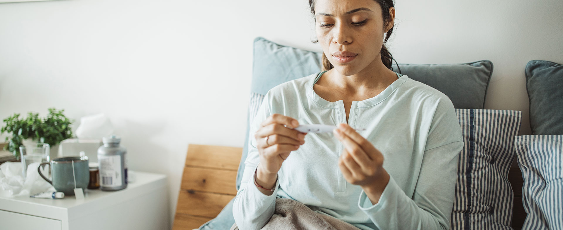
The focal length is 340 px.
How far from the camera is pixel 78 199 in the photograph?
4.09 feet

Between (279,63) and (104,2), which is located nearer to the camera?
(279,63)

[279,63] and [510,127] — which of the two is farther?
[279,63]

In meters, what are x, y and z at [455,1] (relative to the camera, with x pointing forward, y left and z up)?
(1.22, -0.62, 0.41)

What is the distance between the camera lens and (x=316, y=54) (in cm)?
131

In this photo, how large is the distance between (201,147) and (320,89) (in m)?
0.78

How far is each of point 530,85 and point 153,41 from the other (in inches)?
61.4

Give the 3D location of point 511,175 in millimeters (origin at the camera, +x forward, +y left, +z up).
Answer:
(1141, -773, -203)

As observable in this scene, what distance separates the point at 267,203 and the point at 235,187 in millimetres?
618

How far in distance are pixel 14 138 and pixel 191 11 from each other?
3.18 ft

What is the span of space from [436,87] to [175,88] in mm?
1140

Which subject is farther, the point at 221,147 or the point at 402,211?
the point at 221,147

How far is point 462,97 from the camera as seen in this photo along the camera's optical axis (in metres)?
1.11

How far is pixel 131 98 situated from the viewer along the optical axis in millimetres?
1720

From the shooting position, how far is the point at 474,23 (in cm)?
121

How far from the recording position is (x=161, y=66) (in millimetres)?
1647

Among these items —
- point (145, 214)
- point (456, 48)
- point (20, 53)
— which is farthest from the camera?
point (20, 53)

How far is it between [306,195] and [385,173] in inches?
10.6

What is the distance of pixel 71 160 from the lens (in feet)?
4.04

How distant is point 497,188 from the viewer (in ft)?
3.34

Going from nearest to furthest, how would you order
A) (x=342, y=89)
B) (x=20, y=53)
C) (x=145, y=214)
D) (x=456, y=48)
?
(x=342, y=89), (x=456, y=48), (x=145, y=214), (x=20, y=53)

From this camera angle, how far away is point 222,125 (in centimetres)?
156

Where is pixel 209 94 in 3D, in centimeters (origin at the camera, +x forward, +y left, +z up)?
(157, 33, 9)
